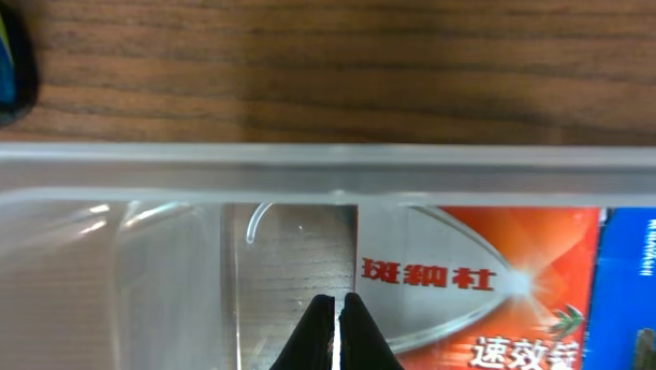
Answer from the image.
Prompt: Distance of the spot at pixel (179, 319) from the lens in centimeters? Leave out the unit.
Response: 14

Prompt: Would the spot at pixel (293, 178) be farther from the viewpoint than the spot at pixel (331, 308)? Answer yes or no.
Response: Yes.

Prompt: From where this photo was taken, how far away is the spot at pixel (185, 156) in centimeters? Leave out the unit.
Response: 13

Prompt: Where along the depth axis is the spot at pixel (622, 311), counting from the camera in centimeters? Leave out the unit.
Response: 12

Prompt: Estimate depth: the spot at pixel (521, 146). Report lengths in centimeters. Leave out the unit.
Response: 13

